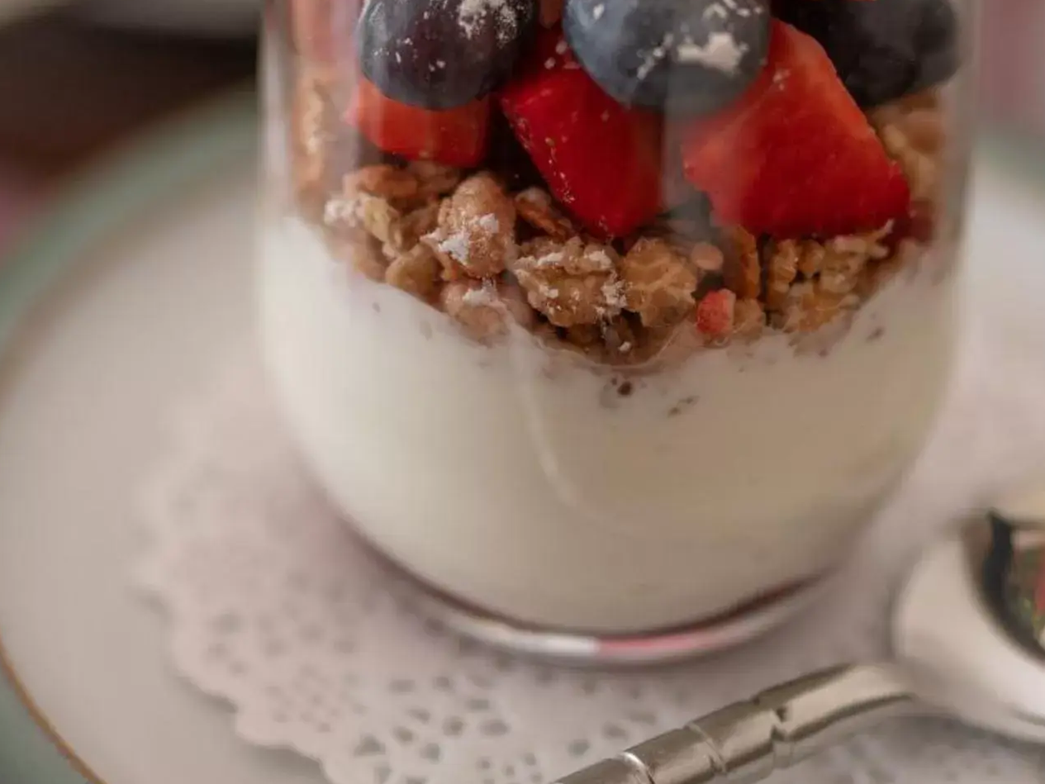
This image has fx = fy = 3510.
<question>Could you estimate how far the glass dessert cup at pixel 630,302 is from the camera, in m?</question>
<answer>0.355</answer>
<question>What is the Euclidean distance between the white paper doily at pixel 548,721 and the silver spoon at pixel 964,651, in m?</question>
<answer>0.046</answer>
